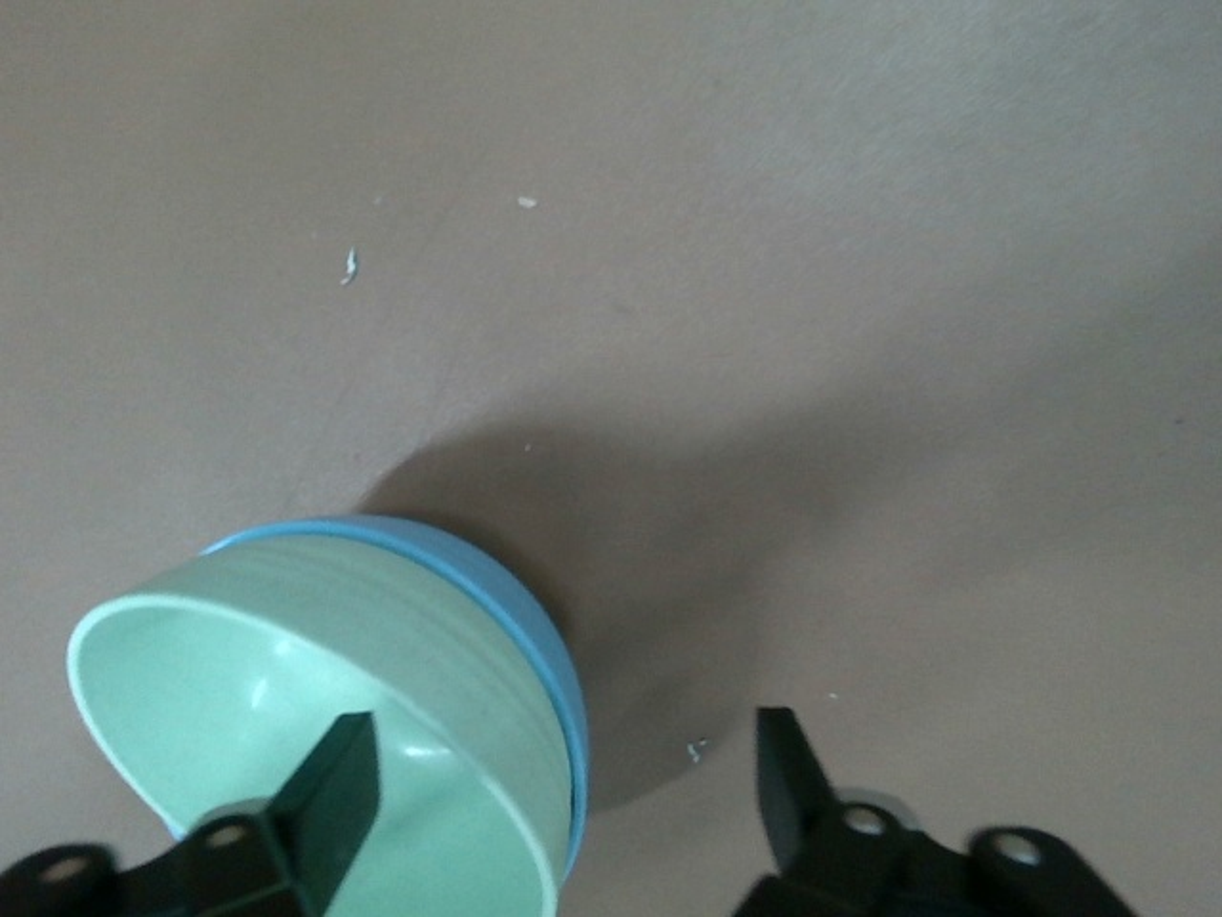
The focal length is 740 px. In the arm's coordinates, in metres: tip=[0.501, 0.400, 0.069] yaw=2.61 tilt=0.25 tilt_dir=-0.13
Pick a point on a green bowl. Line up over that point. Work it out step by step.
Green bowl: at (289, 709)
Going straight down, the gripper lands at: (567, 730)
Offset right in the picture ≈ -0.097 m
Offset up in the picture ≈ -0.025 m, after correcting for the viewing angle (in raw pixels, the point is above the landing spot)
Picture right, in the arm's axes = (cos(yaw), sin(yaw)) = (cos(2.61), sin(2.61)) = (-0.862, 0.507)
Picture up, in the arm's axes = (-sin(yaw), cos(yaw)) = (-0.507, -0.862)
Move = offset right × picture right + offset up × picture up = -0.097 × (-0.862, 0.507) + (-0.025) × (-0.507, -0.862) = (0.096, -0.028) m
New position = tip + move = (0.501, 0.400) + (0.096, -0.028) = (0.597, 0.372) m
Length of the move = √(0.096² + (-0.028)²) = 0.100 m
Lined up before moving (within 0.02 m)? 0.100 ≥ 0.02, so no
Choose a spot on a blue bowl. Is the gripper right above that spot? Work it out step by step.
Blue bowl: at (526, 619)
Going straight down, the gripper lands at: (567, 730)
Offset right in the picture ≈ -0.015 m
Offset up in the picture ≈ 0.018 m
Picture right, in the arm's axes = (cos(yaw), sin(yaw)) = (cos(2.61), sin(2.61)) = (-0.862, 0.507)
Picture up, in the arm's axes = (-sin(yaw), cos(yaw)) = (-0.507, -0.862)
Move = offset right × picture right + offset up × picture up = -0.015 × (-0.862, 0.507) + 0.018 × (-0.507, -0.862) = (0.004, -0.023) m
New position = tip + move = (0.501, 0.400) + (0.004, -0.023) = (0.505, 0.377) m
Length of the move = √(0.004² + (-0.023)²) = 0.023 m
Lined up (within 0.02 m)? 0.023 ≥ 0.02, so no
